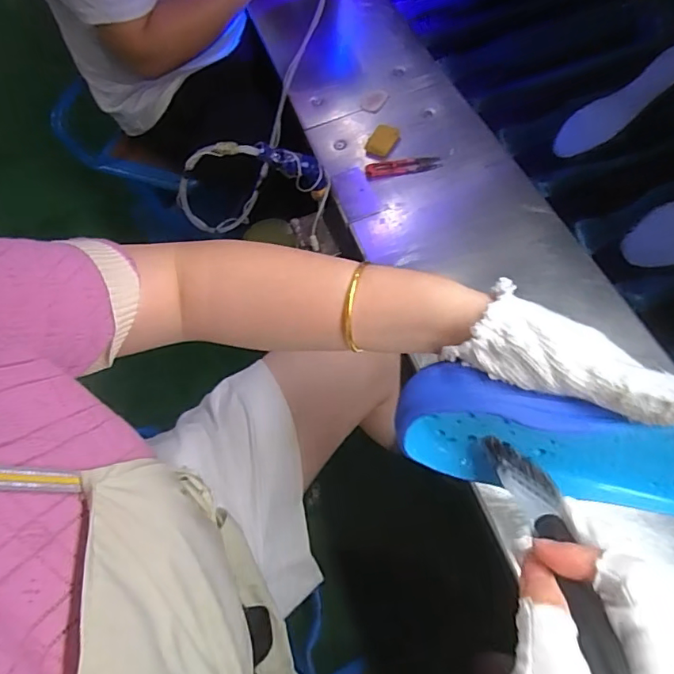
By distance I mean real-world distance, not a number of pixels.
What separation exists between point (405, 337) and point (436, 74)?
60.7cm

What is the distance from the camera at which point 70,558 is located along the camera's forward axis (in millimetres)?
249

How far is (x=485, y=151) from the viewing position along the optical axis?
68.3 centimetres

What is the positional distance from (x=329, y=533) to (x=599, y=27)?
43.21 inches

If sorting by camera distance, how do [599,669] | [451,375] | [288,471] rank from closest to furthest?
[599,669]
[451,375]
[288,471]

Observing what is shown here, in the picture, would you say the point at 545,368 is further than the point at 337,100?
No

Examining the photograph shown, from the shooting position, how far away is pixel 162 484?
0.307 meters

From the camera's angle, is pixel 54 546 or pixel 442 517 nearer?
pixel 54 546

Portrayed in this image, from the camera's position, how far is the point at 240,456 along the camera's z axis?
1.773 feet

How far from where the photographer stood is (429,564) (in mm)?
1081

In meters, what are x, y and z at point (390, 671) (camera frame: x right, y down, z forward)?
(0.089, 0.557, 1.004)

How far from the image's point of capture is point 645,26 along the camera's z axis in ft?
2.715

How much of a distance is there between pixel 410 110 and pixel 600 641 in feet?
2.246

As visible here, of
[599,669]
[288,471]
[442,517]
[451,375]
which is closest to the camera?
[599,669]

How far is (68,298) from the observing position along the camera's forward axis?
270 mm

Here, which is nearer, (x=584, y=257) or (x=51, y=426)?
(x=51, y=426)

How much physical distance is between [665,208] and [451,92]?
33.4 cm

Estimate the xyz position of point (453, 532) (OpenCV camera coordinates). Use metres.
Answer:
(0.225, 0.364, 1.091)

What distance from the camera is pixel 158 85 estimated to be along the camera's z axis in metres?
0.880

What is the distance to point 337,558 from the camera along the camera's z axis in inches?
44.74

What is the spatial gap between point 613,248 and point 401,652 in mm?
785

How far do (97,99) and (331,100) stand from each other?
1.682 ft

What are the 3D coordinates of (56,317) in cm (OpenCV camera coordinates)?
(-14.4, -1.2, 26.5)
